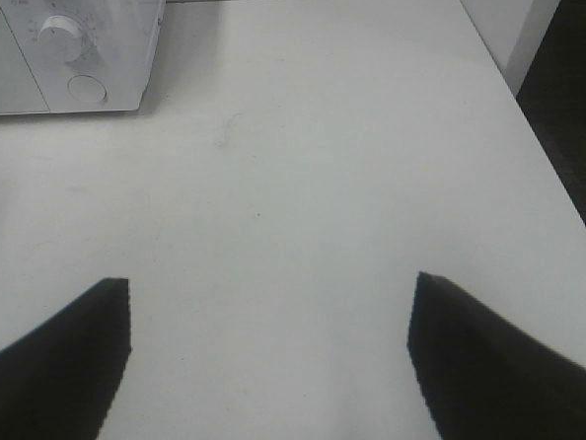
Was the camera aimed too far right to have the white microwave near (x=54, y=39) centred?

Yes.

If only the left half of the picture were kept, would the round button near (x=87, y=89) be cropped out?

No.

